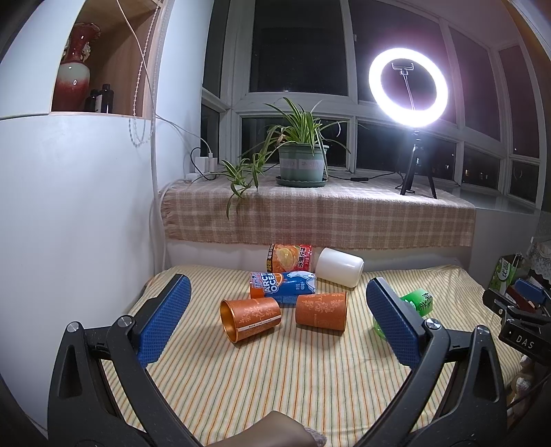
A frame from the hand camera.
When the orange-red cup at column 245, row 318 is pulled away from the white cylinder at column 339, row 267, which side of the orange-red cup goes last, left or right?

Right

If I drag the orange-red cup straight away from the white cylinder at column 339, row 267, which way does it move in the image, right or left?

Left

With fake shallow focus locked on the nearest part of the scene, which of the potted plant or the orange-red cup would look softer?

The potted plant

